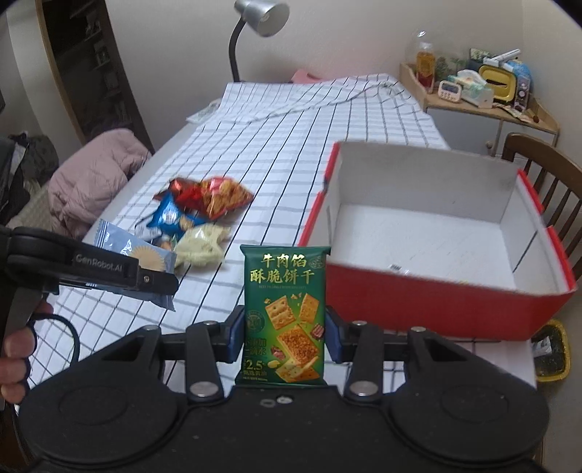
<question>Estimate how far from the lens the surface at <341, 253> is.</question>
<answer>Approximately 35.6 cm</answer>
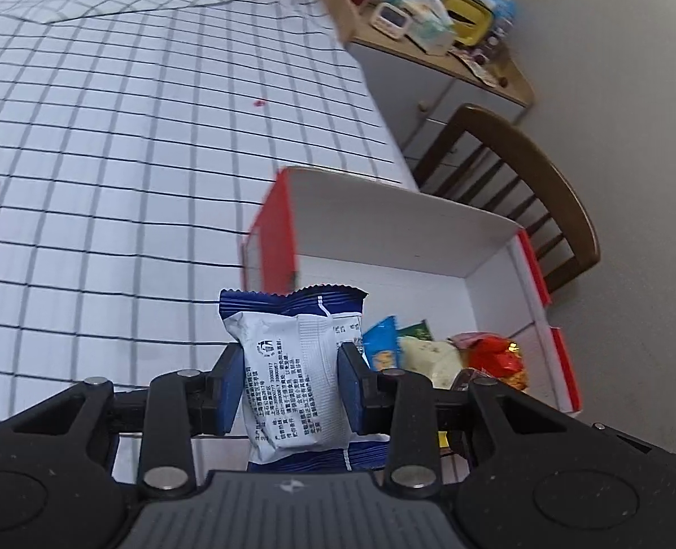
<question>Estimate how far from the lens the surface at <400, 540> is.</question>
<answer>Approximately 4.9 cm</answer>
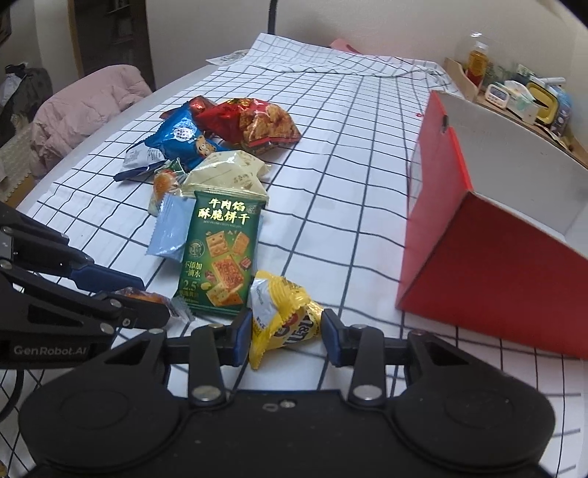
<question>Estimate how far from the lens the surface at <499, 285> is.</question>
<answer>Approximately 13.0 cm</answer>
